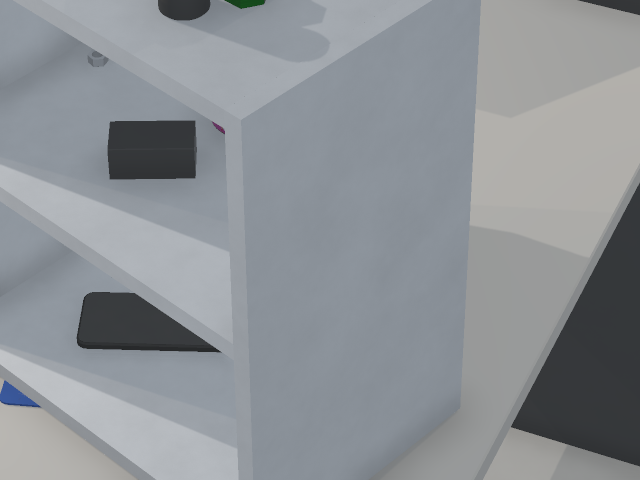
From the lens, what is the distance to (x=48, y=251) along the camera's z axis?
2.180 m

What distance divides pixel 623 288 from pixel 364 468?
2.908 feet

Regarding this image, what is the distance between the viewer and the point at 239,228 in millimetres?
1684

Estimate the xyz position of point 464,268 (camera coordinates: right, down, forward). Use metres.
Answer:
(0.124, 0.024, 1.953)

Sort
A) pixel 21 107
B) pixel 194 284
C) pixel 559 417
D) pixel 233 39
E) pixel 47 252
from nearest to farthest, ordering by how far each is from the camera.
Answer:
pixel 233 39 → pixel 194 284 → pixel 21 107 → pixel 47 252 → pixel 559 417

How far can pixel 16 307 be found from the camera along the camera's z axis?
2.147 m

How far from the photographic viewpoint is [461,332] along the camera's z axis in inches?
78.84

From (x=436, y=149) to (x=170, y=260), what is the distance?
0.766 feet

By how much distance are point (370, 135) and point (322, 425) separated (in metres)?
0.281

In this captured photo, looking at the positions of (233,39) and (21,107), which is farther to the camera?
(21,107)

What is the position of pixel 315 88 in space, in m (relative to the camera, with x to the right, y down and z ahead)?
(-0.003, -0.111, 1.663)

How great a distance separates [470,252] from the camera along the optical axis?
2.233m

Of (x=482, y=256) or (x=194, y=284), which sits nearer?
(x=194, y=284)

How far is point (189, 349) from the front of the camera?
209.6cm

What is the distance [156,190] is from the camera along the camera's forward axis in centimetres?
191.5

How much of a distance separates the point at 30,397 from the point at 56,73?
0.297 meters

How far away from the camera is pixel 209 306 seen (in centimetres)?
180.6

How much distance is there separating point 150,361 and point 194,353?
41 mm

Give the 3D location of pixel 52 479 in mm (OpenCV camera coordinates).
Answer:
(-236, 211, 2006)

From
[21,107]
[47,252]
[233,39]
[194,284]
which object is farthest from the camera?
[47,252]

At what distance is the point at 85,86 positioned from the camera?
202.6 cm

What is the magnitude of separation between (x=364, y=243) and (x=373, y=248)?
16 mm
